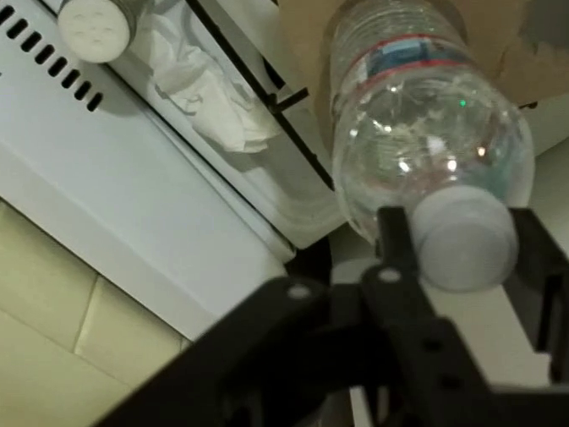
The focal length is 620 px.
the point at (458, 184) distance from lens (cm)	18.0
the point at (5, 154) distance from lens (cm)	38.7
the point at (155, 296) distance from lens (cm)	45.6
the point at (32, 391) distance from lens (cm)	36.0
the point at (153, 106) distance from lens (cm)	48.5
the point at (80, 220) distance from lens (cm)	41.7
